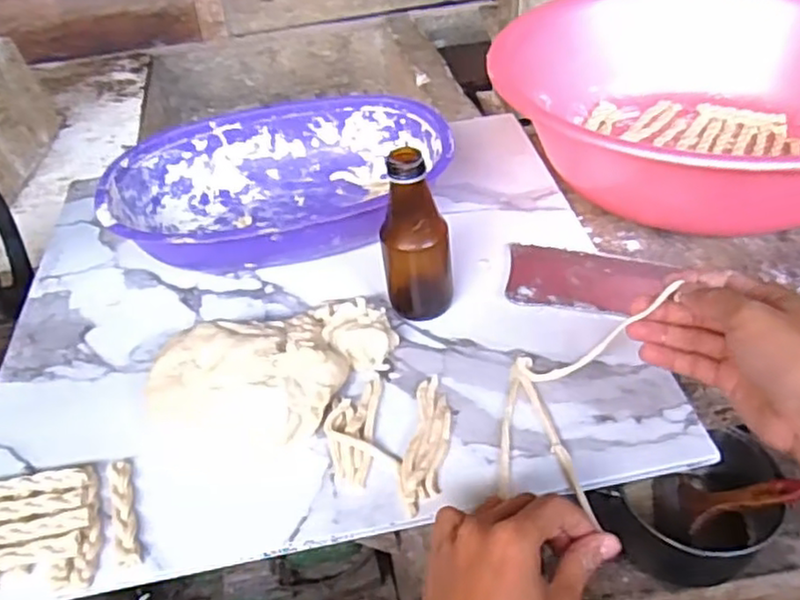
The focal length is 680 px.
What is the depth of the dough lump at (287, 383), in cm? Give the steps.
Edges: (146, 382), (398, 344)
True size ≈ 17.9 cm
Size in pixels = √((398 - 146)² + (382 - 344)²) = 255 px
Depth = focal length × true size / size in pixels = 680 × 17.9 / 255 = 47.7 cm
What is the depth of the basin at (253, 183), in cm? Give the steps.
Edges: (95, 216), (452, 154)
True size ≈ 33.4 cm
Size in pixels = √((452 - 95)² + (216 - 154)²) = 362 px
Depth = focal length × true size / size in pixels = 680 × 33.4 / 362 = 62.7 cm
